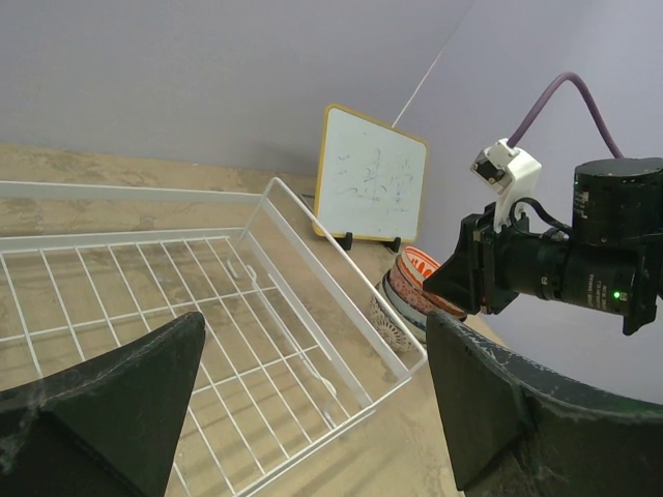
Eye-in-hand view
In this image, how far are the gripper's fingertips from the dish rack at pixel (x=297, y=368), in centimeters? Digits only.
31.7
